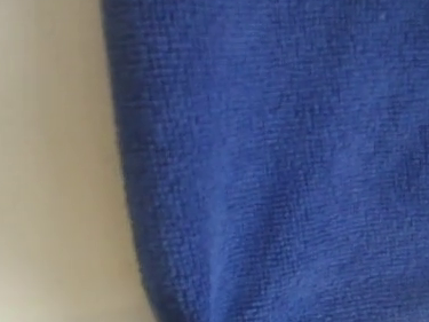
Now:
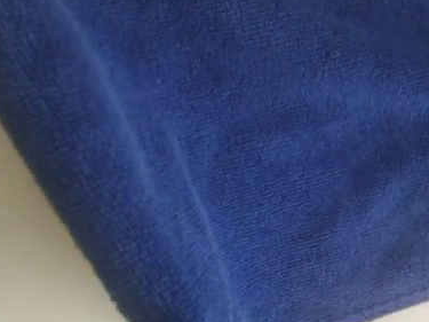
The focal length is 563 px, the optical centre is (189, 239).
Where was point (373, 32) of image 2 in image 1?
out of view
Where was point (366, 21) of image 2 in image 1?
out of view
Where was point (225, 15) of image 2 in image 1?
out of view
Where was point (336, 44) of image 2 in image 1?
out of view
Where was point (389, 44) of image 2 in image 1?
out of view
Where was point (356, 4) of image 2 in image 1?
out of view
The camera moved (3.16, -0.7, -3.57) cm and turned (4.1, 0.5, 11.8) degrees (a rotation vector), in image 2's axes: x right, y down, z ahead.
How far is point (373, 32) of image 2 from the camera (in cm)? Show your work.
Match in image 1: out of view, so can't triangulate
Depth by eye ≈ 16.7 cm
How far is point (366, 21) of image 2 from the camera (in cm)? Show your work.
Match in image 1: out of view, so can't triangulate
Depth by eye ≈ 16.6 cm
